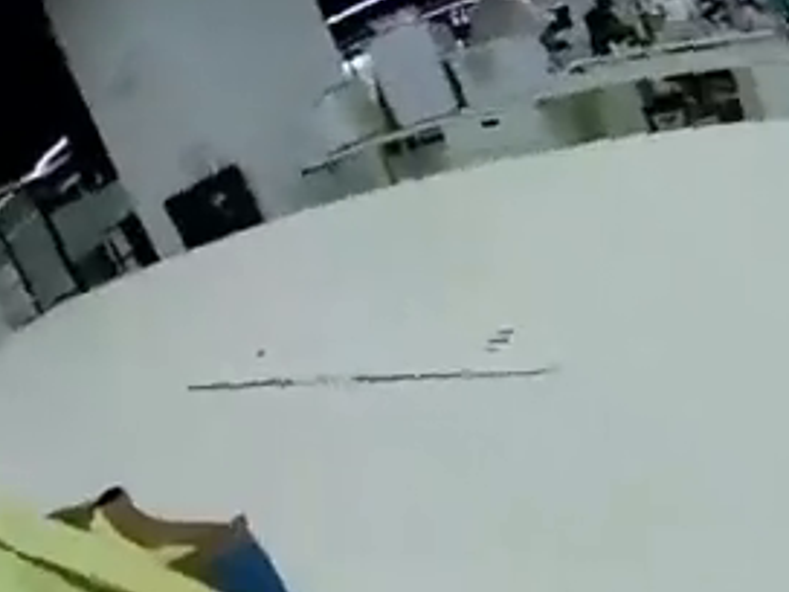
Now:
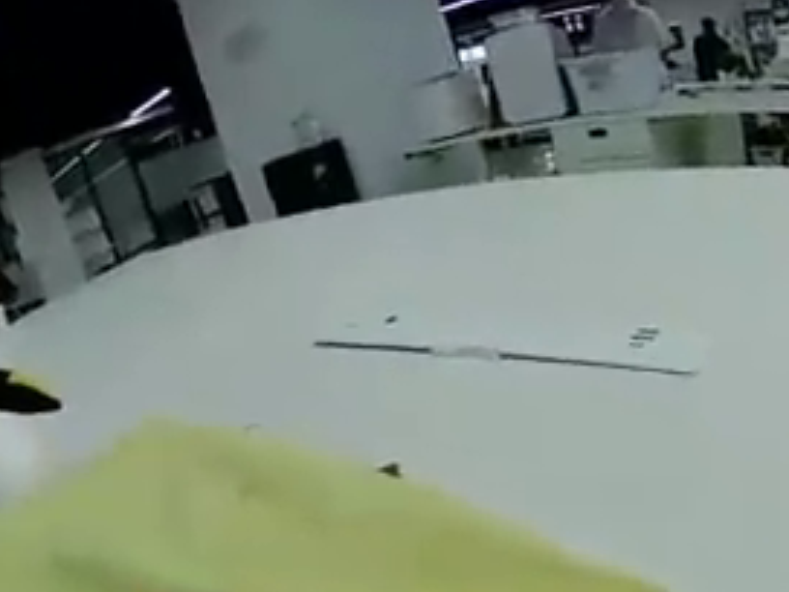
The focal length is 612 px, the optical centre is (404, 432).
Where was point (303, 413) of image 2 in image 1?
[174, 467]
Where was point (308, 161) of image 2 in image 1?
[207, 191]
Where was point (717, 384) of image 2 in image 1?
[576, 378]
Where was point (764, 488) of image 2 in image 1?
[620, 491]
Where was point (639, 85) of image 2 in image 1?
[524, 71]
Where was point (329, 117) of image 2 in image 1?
[223, 145]
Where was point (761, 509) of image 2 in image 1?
[615, 516]
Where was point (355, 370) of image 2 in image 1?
[225, 413]
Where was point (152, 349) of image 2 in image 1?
[51, 414]
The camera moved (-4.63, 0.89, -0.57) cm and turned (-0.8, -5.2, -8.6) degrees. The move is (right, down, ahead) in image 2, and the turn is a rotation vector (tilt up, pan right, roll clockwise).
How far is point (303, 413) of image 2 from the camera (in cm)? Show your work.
Same point in image 1: (174, 467)
Lens distortion: too large to triangulate
Depth ~ 37.0 cm
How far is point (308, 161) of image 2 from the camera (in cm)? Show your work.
Same point in image 1: (207, 191)
Lens distortion: too large to triangulate
Depth ~ 253.2 cm
